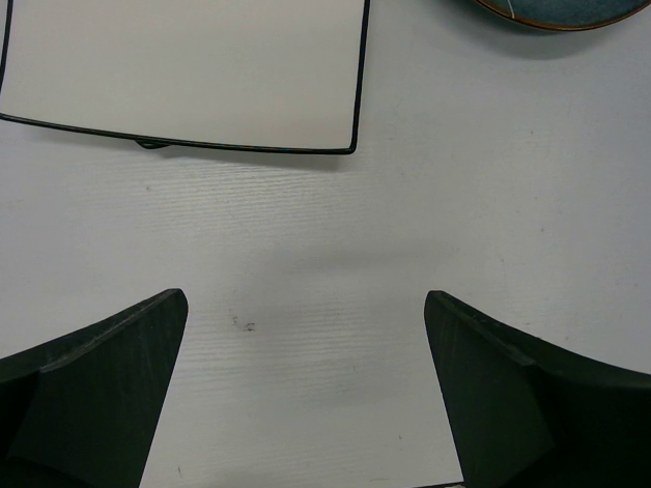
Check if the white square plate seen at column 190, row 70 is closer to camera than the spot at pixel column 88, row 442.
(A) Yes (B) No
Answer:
(B)
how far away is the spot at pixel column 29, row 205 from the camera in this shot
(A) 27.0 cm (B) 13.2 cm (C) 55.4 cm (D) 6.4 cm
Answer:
(A)
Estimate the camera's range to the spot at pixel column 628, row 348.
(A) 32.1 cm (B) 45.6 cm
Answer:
(A)
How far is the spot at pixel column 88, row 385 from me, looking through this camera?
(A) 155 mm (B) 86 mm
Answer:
(B)
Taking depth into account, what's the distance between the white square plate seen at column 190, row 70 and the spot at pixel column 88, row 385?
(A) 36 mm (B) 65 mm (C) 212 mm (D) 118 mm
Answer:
(C)
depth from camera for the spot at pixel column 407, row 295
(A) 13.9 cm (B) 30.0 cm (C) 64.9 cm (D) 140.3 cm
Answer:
(B)
